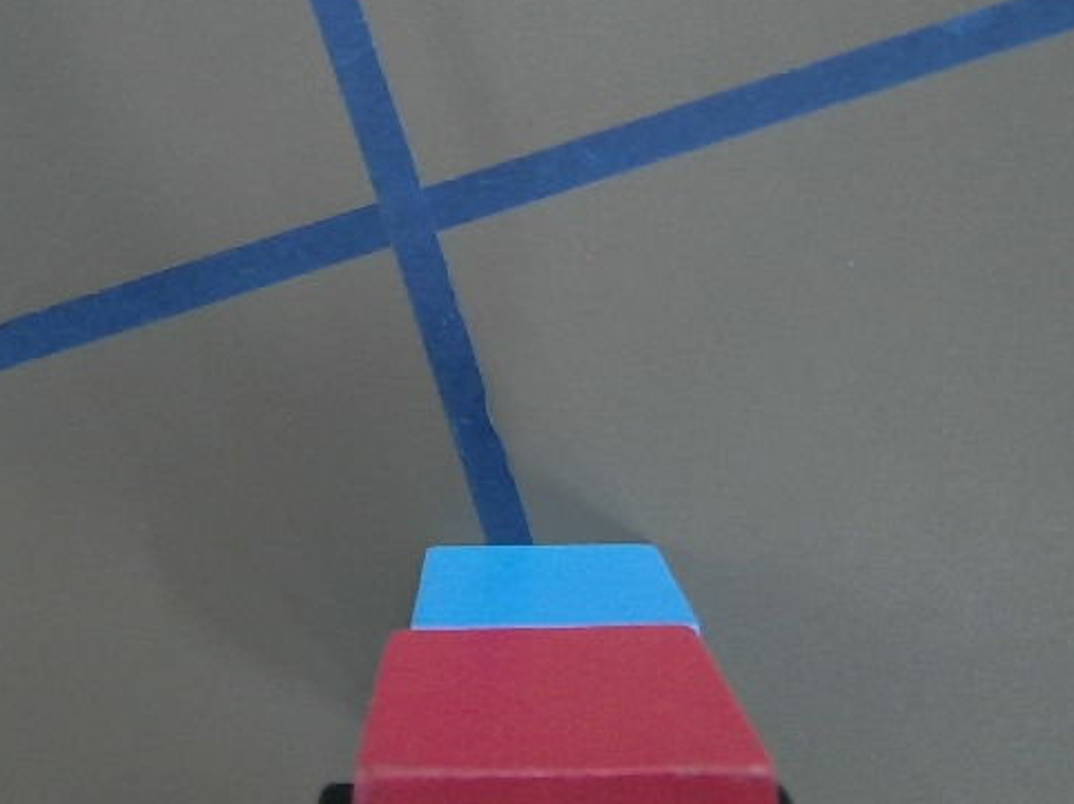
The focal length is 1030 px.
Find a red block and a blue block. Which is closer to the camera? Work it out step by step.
Red block: pixel (616, 713), depth: about 13.4 cm
Blue block: pixel (491, 586), depth: about 19.5 cm
Depths: 13.4 < 19.5
Closer to the camera: red block
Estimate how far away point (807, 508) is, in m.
0.224
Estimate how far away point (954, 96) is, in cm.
22.1
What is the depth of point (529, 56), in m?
0.222
